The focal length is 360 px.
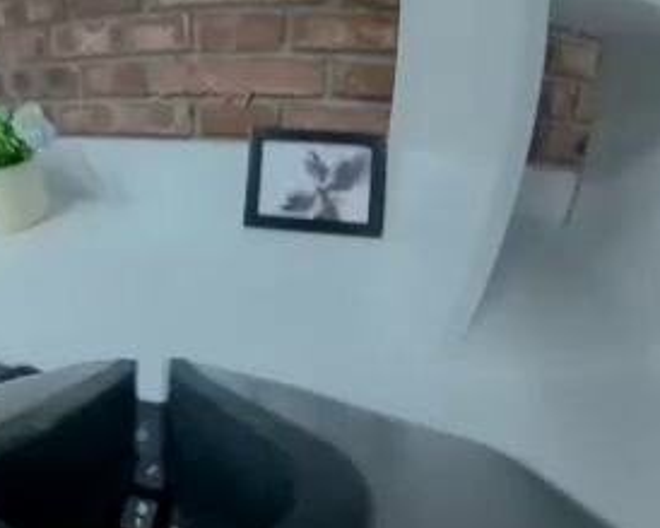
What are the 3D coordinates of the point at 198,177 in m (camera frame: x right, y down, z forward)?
(-0.152, -0.103, 0.413)

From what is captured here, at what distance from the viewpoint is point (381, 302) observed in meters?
0.343

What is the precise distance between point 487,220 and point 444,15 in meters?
0.158

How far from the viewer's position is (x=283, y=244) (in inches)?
15.55

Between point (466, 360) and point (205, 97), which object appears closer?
point (466, 360)

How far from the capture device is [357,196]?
419mm

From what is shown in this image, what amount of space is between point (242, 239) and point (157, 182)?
13.8 centimetres

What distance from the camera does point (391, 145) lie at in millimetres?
409

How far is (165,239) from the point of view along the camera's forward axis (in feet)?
1.181

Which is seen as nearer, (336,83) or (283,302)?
(283,302)

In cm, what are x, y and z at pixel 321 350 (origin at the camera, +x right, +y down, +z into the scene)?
(-0.5, 6.4, 28.9)

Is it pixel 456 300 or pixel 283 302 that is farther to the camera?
pixel 283 302

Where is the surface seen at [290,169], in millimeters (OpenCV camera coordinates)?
(-40, -103, 404)

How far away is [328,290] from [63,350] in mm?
228

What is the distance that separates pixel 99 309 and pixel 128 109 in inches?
12.59

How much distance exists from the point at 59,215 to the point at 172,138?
196mm

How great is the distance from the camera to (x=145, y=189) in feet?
1.343

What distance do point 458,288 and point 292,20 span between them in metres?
0.354

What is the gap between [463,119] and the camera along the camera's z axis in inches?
10.21

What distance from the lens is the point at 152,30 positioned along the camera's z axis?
1.220 ft

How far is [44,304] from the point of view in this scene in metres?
0.244
